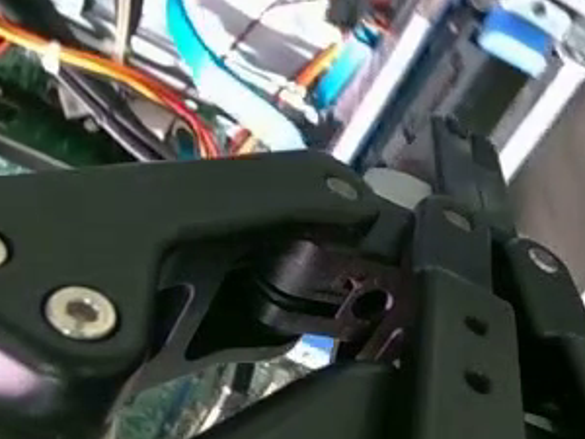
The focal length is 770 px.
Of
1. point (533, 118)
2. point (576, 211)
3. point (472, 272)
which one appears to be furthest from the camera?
point (576, 211)

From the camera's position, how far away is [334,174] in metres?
0.117

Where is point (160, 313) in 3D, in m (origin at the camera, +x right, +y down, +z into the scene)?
(-0.016, 0.012, 0.101)

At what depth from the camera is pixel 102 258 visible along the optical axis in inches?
3.23

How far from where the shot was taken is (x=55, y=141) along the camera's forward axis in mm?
349

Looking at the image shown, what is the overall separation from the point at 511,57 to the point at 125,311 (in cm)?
13.0

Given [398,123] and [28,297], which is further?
[398,123]

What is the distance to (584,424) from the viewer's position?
3.48 inches

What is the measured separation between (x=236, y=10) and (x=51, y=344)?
0.970 ft

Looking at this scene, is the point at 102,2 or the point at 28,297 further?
the point at 102,2

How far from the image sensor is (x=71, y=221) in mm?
85

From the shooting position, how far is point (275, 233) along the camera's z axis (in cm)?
10.4

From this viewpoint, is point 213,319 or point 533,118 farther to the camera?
point 533,118

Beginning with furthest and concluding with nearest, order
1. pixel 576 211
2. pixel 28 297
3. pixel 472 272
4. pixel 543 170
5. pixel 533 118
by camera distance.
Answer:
pixel 543 170
pixel 576 211
pixel 533 118
pixel 472 272
pixel 28 297

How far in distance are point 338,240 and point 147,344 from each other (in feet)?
0.133

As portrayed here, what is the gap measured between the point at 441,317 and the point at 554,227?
0.227 meters

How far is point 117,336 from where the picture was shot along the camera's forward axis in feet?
0.242

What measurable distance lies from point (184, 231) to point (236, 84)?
0.086 metres

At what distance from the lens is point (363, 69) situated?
0.814 feet

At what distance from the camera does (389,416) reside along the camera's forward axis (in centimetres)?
8.3

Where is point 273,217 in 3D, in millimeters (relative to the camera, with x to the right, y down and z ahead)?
(-2, 0, 102)

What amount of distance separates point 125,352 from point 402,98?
0.146 metres

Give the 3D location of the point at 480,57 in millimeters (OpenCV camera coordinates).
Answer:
(47, -40, 188)
